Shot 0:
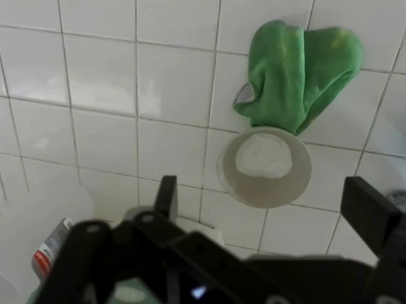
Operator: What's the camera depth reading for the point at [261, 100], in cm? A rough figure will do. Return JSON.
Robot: {"answer_cm": 41}
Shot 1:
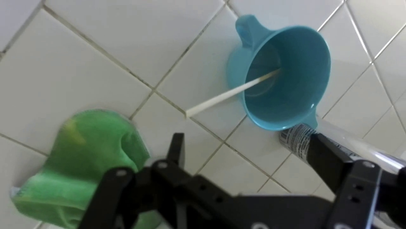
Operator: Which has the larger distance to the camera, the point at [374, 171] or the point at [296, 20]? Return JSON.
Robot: {"answer": "point at [296, 20]"}
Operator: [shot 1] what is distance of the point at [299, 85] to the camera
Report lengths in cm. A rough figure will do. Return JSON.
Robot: {"answer_cm": 26}
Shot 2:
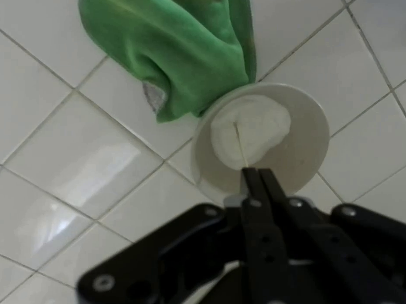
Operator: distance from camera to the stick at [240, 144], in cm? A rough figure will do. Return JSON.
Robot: {"answer_cm": 33}
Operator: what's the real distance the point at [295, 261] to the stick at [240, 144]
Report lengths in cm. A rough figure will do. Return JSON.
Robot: {"answer_cm": 23}
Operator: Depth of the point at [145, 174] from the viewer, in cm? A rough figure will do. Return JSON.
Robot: {"answer_cm": 35}
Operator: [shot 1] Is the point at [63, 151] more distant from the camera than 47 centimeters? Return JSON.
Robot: {"answer": false}
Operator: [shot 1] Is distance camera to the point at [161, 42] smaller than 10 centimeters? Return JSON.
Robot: {"answer": false}
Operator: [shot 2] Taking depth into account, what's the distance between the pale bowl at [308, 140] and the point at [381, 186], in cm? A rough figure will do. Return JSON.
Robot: {"answer_cm": 18}
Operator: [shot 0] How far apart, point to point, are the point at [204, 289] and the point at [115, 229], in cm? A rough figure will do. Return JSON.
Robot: {"answer_cm": 5}
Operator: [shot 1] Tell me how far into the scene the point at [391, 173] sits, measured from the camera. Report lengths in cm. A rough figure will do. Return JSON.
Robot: {"answer_cm": 12}
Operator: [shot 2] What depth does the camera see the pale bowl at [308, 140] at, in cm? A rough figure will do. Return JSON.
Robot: {"answer_cm": 30}
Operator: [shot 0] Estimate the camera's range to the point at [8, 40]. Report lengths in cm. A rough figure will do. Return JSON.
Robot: {"answer_cm": 47}
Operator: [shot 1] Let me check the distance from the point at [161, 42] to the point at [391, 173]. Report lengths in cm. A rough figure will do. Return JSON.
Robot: {"answer_cm": 20}
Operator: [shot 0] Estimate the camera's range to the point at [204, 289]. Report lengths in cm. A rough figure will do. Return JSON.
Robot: {"answer_cm": 8}
